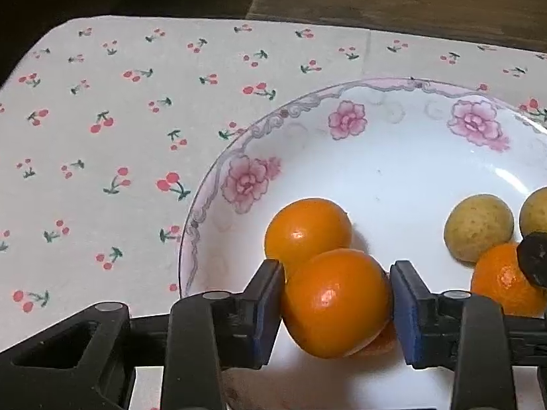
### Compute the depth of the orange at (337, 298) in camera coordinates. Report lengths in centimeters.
13.3 cm.

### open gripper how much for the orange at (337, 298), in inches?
1.3 in.

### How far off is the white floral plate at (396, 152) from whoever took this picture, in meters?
0.240 m.

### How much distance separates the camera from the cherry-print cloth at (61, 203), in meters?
0.222 m.

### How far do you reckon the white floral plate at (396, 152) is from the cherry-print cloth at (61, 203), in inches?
6.7 in.

